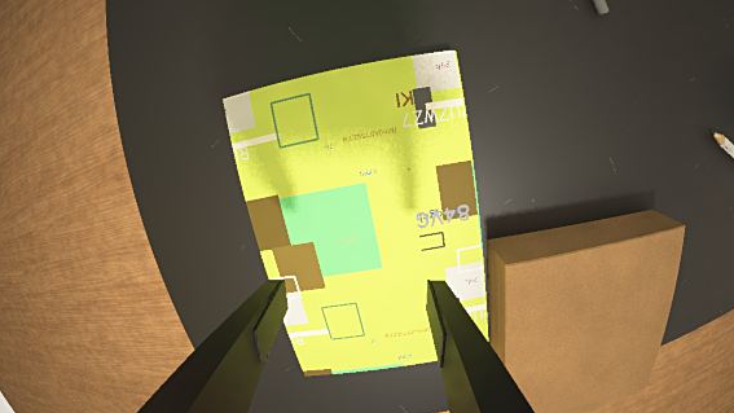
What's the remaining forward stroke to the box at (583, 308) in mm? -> approx. 34 mm
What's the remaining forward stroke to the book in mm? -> approx. 59 mm
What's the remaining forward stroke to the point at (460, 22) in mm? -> approx. 70 mm
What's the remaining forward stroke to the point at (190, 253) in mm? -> approx. 76 mm
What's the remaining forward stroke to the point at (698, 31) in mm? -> approx. 66 mm
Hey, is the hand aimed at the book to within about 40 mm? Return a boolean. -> true
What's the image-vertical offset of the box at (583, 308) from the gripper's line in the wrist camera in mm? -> down 35 mm
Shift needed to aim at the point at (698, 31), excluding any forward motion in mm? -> right 245 mm / up 153 mm
